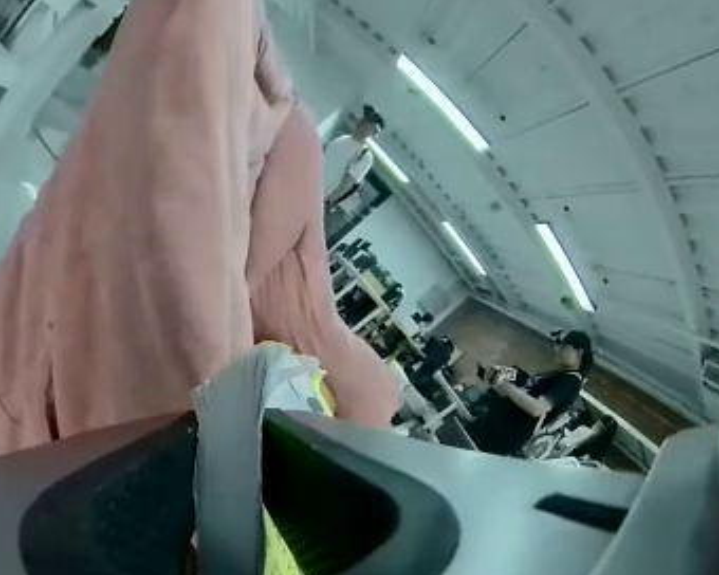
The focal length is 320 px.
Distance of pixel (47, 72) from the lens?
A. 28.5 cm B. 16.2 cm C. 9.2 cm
A. 28.5 cm
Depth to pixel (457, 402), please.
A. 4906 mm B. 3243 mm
A. 4906 mm
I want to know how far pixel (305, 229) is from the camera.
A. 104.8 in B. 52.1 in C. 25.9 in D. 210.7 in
C. 25.9 in
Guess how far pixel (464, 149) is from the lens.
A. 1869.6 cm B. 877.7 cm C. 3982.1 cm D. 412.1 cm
D. 412.1 cm
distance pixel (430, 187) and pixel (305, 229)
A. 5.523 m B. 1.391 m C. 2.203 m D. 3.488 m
A. 5.523 m
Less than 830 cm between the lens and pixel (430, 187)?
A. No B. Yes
B. Yes
